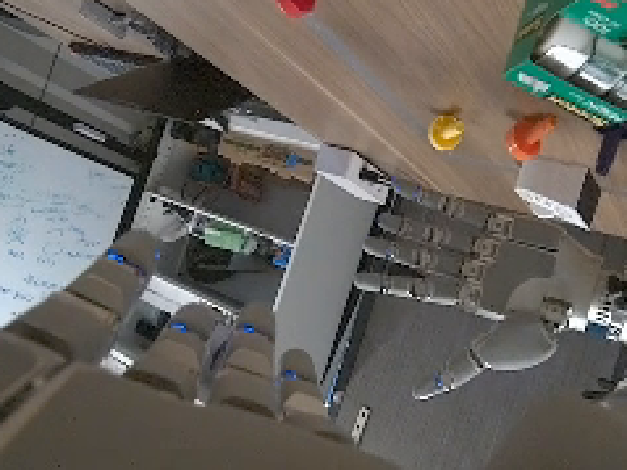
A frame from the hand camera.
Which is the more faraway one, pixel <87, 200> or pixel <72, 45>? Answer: Of pixel <87, 200> and pixel <72, 45>, the more distant from the viewpoint is pixel <87, 200>.
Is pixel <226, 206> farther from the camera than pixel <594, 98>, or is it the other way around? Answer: Comparing how far pixel <226, 206> and pixel <594, 98> are from the camera, the farther is pixel <226, 206>.
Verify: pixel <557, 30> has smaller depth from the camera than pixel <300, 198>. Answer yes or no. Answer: yes
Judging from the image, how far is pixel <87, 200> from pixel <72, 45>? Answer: Pixel <87, 200> and pixel <72, 45> are 1.0 meters apart.
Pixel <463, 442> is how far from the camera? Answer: The z-distance from the camera to pixel <463, 442> is 2.0 meters.
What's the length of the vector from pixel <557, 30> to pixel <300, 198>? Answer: Pixel <557, 30> and pixel <300, 198> are 2.0 meters apart.
